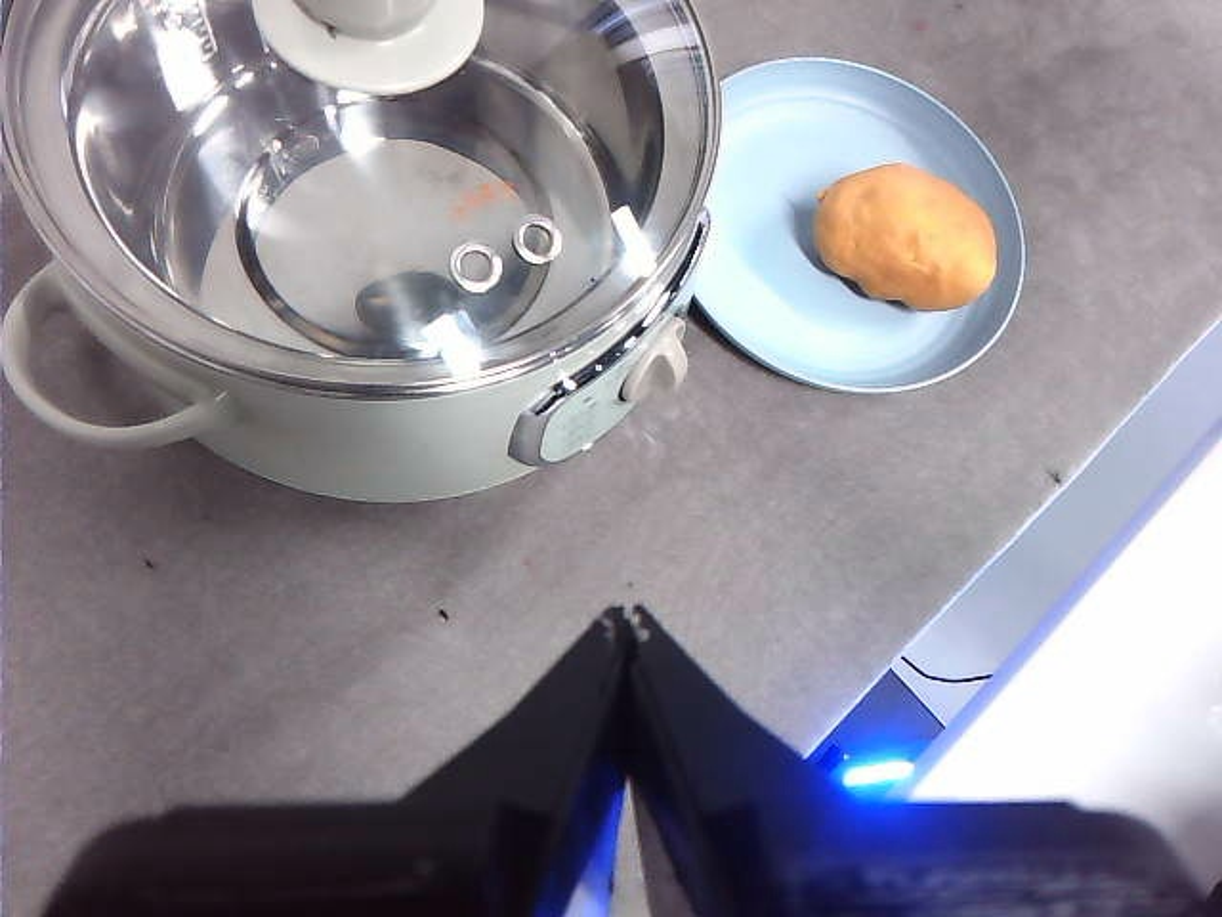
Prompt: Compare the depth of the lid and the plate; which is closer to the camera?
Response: the lid

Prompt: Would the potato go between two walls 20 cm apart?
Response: yes

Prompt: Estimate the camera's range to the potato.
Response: 43.2 cm

